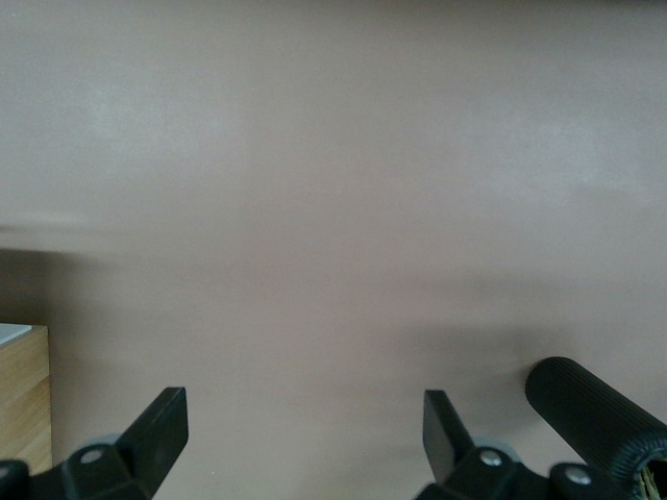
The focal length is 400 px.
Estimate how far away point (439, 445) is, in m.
0.126
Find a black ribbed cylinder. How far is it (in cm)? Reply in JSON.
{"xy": [615, 434], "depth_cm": 44.4}
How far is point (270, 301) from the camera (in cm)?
56.8
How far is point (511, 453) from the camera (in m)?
0.626
